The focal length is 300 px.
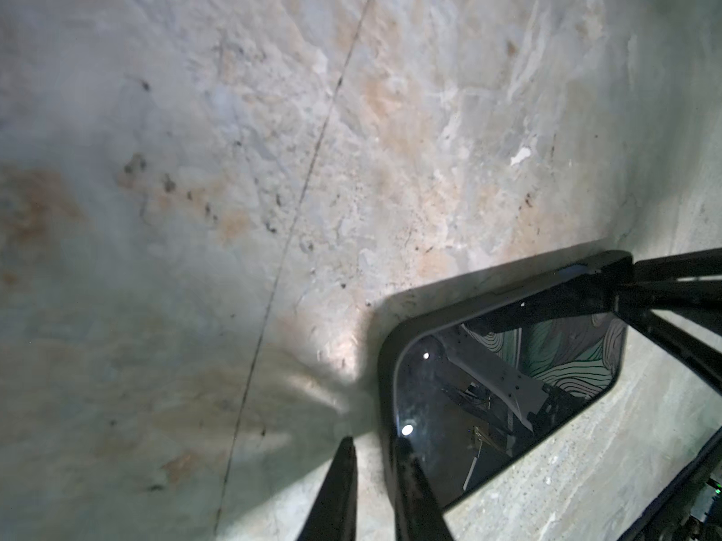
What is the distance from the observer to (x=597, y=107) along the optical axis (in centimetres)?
12.9

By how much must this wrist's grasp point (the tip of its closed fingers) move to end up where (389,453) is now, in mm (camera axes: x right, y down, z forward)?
(7, 3, 5)

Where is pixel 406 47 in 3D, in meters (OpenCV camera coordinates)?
(0.013, -0.058, 0.086)

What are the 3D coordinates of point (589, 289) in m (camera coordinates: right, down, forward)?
(0.103, 0.008, 0.133)

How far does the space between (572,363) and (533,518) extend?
0.312 feet

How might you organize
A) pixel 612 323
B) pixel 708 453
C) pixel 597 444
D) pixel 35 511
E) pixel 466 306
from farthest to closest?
pixel 708 453
pixel 597 444
pixel 612 323
pixel 466 306
pixel 35 511

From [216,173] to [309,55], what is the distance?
3.5 cm

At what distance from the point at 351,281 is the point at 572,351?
11.9cm

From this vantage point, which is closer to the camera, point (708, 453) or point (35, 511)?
point (35, 511)

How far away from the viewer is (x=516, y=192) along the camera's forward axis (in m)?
0.115

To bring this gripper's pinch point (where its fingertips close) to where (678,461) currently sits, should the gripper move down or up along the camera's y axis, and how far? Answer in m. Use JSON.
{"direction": "down", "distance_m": 0.120}

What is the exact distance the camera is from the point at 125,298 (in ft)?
0.221

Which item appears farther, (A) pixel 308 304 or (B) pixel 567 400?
(B) pixel 567 400

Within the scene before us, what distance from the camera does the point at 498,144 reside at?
10.7 cm

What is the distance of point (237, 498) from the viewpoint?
86 millimetres

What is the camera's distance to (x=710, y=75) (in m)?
0.169

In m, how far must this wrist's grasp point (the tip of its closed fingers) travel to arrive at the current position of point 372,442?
0.012

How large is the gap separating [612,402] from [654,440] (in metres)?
0.107

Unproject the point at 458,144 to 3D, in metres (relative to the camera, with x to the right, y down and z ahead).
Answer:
(0.032, -0.039, 0.099)

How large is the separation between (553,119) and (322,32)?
9.5 cm

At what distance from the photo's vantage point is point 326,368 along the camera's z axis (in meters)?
0.092

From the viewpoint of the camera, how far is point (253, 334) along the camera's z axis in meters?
0.080

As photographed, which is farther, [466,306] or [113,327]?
[466,306]

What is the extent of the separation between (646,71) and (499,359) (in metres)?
0.146

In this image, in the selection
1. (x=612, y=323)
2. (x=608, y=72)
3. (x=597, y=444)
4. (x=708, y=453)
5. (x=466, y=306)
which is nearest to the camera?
(x=466, y=306)

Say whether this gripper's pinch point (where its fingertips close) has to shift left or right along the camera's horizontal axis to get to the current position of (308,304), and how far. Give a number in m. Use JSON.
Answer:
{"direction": "left", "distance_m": 0.017}

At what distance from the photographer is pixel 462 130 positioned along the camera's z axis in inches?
3.90
